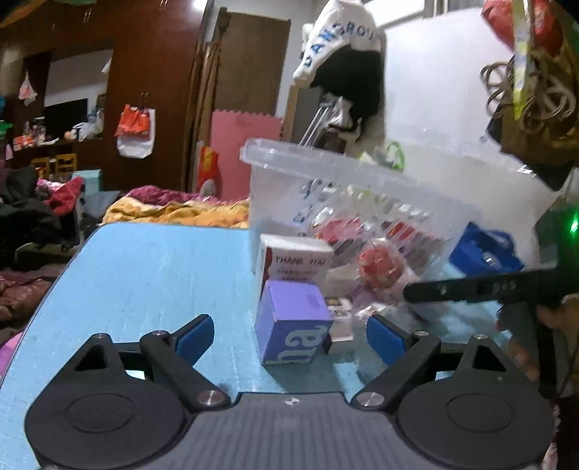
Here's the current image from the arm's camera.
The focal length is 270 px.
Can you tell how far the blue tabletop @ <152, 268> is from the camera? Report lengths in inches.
9.7

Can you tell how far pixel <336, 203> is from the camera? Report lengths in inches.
8.9

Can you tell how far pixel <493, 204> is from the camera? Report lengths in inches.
25.9

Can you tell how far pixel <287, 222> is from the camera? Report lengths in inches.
9.2

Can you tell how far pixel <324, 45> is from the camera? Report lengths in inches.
36.1

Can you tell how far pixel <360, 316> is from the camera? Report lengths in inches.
8.5

